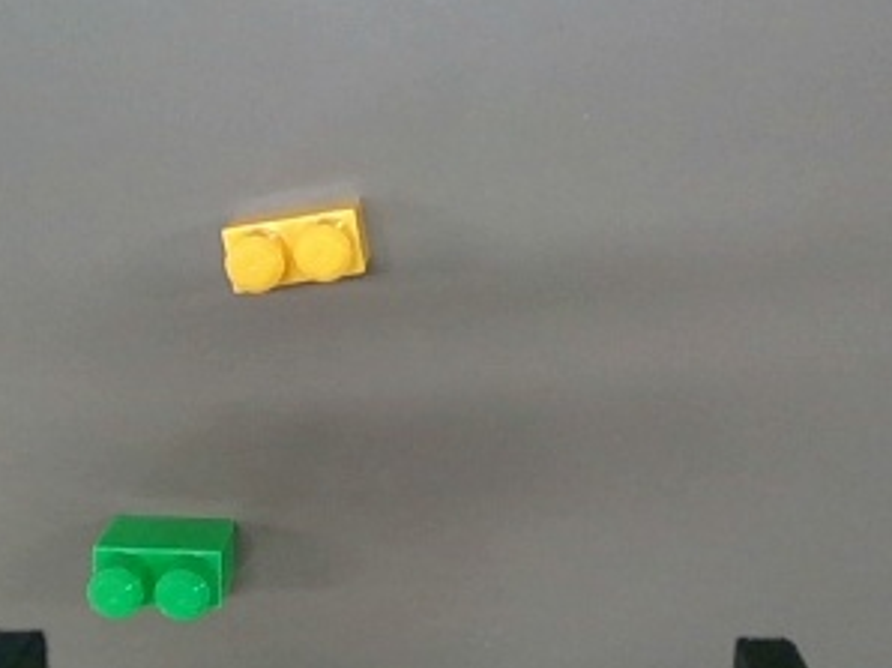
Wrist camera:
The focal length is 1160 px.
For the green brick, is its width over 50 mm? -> Yep.
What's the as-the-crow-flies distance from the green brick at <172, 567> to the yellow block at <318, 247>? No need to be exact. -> 175 mm.
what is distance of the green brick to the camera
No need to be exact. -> 560 mm.
